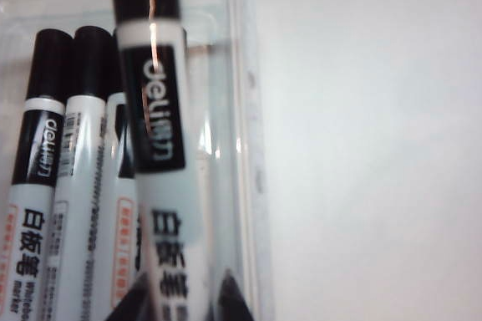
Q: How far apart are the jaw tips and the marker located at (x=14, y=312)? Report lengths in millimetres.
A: 60 mm
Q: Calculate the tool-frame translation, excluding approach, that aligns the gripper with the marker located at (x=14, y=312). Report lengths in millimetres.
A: left: 54 mm; down: 24 mm
